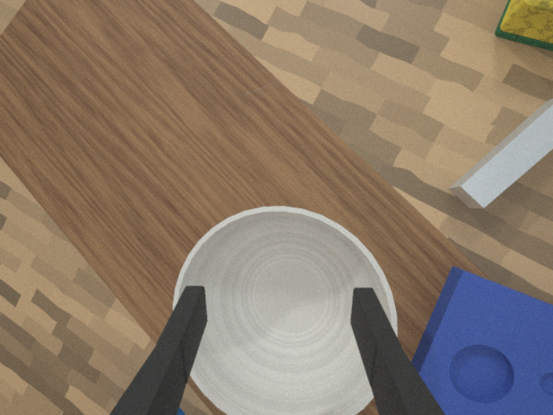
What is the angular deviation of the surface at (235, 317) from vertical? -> 50 deg
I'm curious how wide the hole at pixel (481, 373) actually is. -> 3.5 centimetres
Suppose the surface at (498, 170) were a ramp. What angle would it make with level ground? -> 0 deg
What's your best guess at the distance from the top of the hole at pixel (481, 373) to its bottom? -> 0.7 centimetres
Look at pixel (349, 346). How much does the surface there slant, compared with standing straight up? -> 40 deg
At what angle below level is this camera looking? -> 79 deg
